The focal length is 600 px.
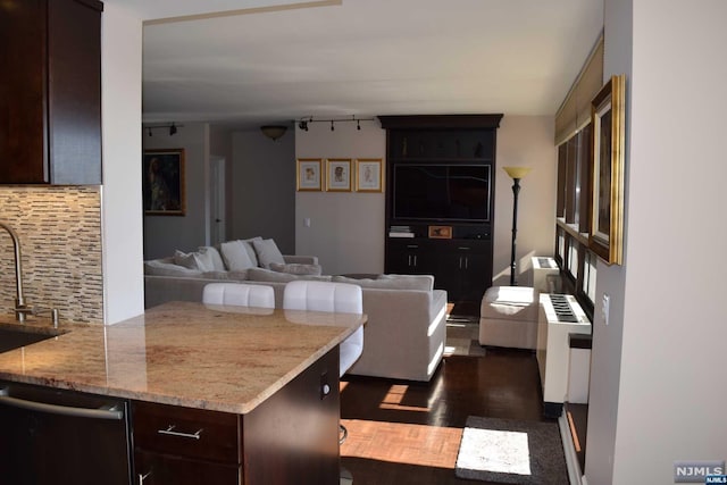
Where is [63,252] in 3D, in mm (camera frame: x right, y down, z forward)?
(-1361, 46, 2717)

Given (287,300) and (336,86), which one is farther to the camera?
(336,86)

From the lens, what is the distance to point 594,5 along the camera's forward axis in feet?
10.7

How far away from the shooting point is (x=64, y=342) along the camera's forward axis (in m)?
2.37

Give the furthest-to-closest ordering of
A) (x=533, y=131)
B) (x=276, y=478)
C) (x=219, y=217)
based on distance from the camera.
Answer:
1. (x=219, y=217)
2. (x=533, y=131)
3. (x=276, y=478)

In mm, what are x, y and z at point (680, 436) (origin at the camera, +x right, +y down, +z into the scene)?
(1082, 662, 2045)

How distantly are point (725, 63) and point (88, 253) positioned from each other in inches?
101

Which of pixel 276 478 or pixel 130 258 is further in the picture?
pixel 130 258

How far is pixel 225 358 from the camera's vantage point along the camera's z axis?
2.11 metres

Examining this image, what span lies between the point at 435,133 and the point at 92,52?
6.17m

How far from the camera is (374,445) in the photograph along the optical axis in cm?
353

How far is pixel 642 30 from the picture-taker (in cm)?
197

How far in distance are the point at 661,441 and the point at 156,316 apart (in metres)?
2.18

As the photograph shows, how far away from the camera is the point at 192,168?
941 centimetres

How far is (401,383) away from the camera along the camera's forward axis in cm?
469

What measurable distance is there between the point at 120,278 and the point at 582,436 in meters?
2.50

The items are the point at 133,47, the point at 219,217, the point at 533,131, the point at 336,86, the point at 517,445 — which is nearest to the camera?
the point at 133,47

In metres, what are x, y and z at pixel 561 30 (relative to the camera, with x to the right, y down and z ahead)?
(1.24, -1.33, 3.77)

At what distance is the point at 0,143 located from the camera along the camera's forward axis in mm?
2393

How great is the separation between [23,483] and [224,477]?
2.72ft

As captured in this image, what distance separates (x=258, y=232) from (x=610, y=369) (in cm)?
854

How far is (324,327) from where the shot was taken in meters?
2.60

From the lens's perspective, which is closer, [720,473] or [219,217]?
[720,473]
